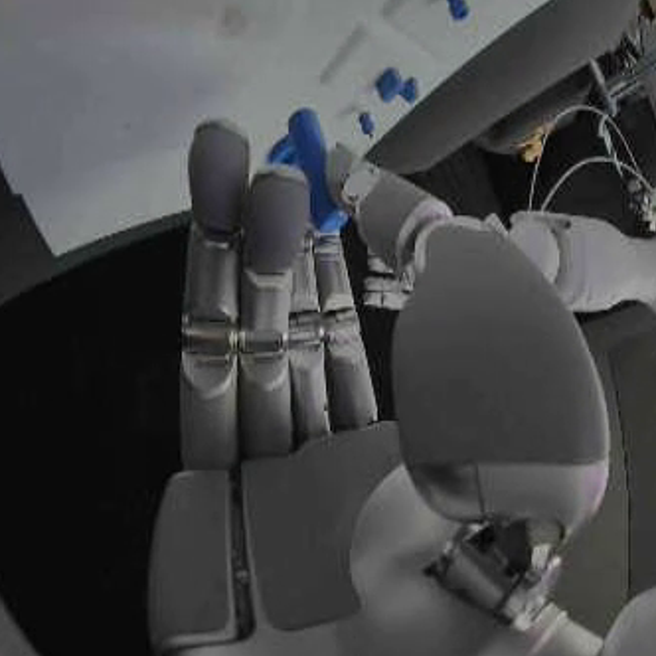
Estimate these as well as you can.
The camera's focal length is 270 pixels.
How far is the point at 390,78 from me, looking through this camera?
=> Roughly 176 mm from the viewpoint.
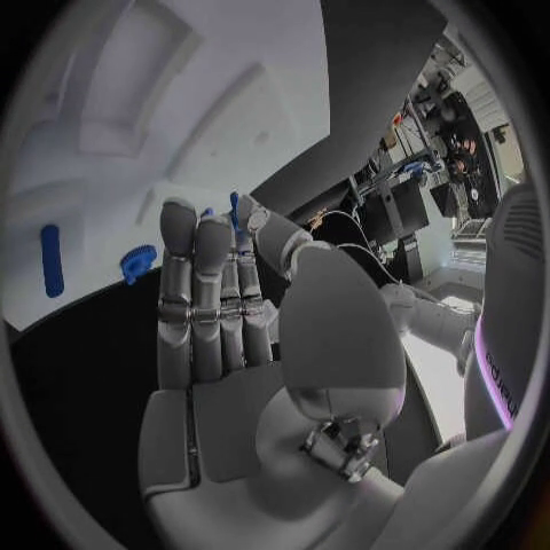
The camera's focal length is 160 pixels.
How far is the point at 289,186 from me, looking through this camera?
=> Roughly 341 mm from the viewpoint.
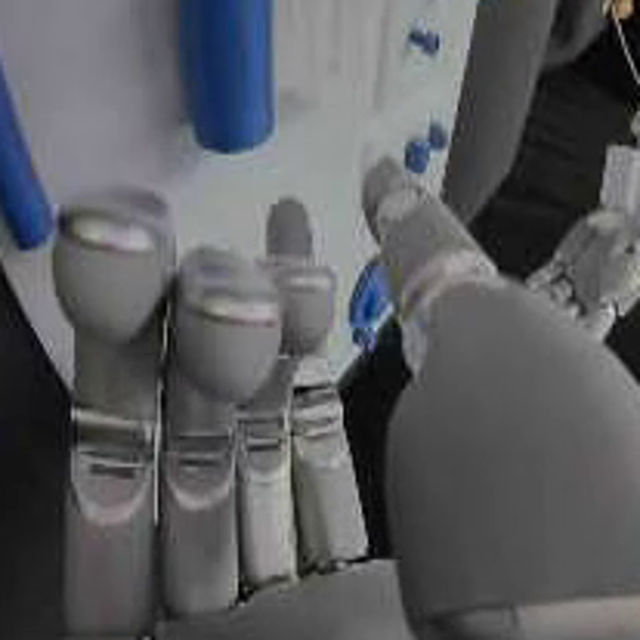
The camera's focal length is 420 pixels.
How far is the point at 29,202 from me, looking through this camera?
=> Roughly 106 mm from the viewpoint.
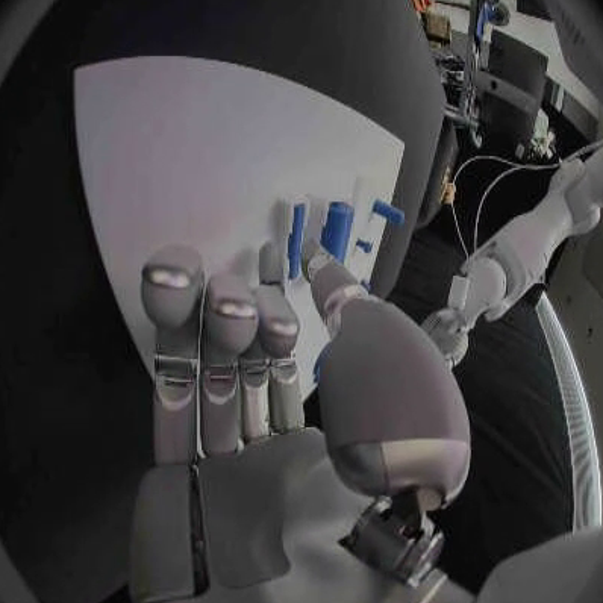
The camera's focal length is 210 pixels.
How far is the point at 249,273 from me, looking through this camera?
=> Roughly 148 mm from the viewpoint.
